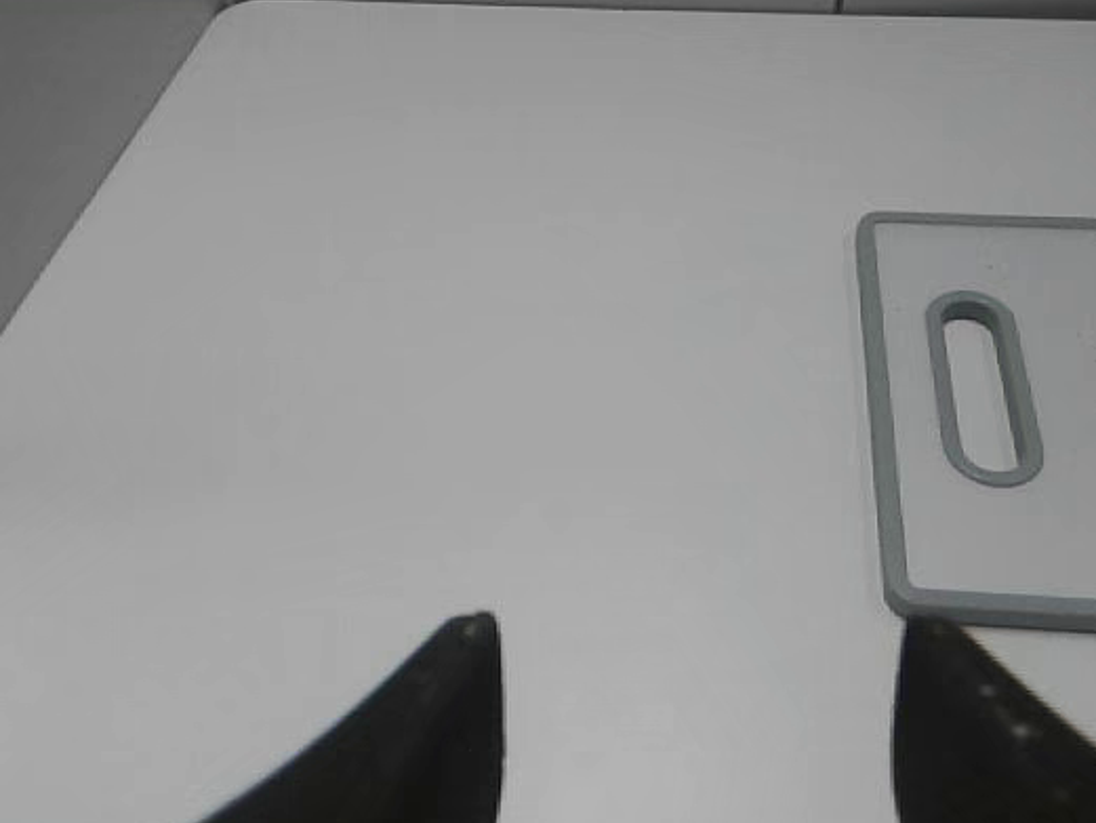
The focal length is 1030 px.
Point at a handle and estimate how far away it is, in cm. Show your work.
Position in the image: (964, 306)
Opposite edges: (937, 399), (1027, 379)
Size in pixels = sqrt((1027 - 937)^2 + (399 - 379)^2) = 92 px
True size: about 4.1 cm
Distance = focal length * true size / size in pixels = 1030 * 4.1 / 92 = 45.9 cm
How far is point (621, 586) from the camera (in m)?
0.388
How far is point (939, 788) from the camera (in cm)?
10.3
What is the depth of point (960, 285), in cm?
48.6
